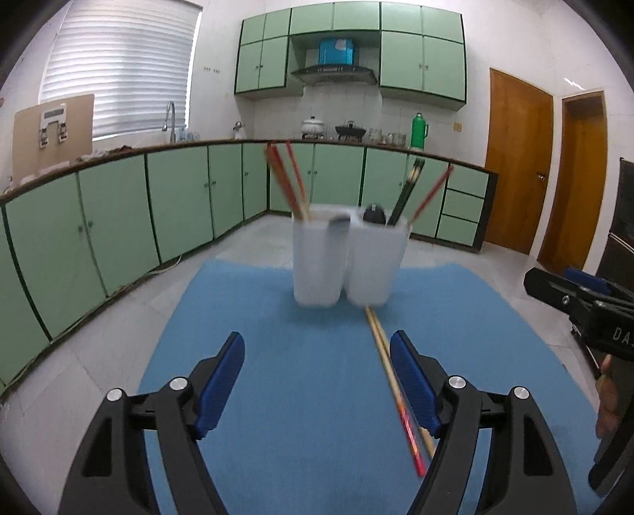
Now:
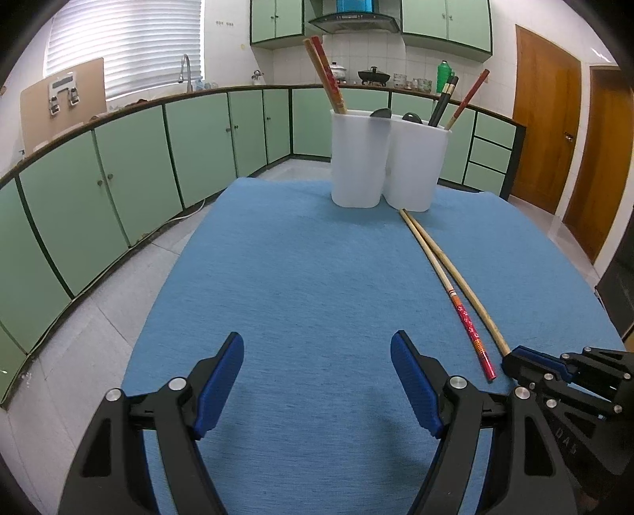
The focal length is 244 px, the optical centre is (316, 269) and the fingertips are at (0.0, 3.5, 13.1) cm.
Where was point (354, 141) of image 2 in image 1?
[311, 247]
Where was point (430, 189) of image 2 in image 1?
[388, 283]
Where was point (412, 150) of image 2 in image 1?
[371, 251]
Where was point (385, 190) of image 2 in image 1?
[345, 287]
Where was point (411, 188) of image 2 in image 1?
[370, 285]
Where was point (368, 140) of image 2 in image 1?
[326, 247]
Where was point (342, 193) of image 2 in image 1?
[303, 292]
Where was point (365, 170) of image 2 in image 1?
[324, 273]
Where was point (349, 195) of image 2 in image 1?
[309, 294]
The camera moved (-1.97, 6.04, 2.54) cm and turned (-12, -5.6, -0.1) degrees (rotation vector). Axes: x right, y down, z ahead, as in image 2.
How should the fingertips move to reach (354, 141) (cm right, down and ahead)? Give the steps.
Match in image 1: (311, 247)
Lens distortion: too large to triangulate
Depth ≈ 24.3 cm
Right of the camera ≈ 4.1 cm
Down from the camera ≈ -14.4 cm
Offset = (right, down, depth) - fingertips = (4.1, -14.4, 24.3) - (0.0, 3.5, 13.1) = (4.1, -17.9, 11.2) cm
Between the fingers? no
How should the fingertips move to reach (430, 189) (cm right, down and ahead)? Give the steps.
Match in image 1: (388, 283)
Lens distortion: too large to triangulate
Depth ≈ 28.7 cm
Right of the camera ≈ 15.1 cm
Down from the camera ≈ -10.6 cm
Offset = (right, down, depth) - fingertips = (15.1, -10.6, 28.7) - (0.0, 3.5, 13.1) = (15.1, -14.1, 15.6) cm
Between the fingers? no
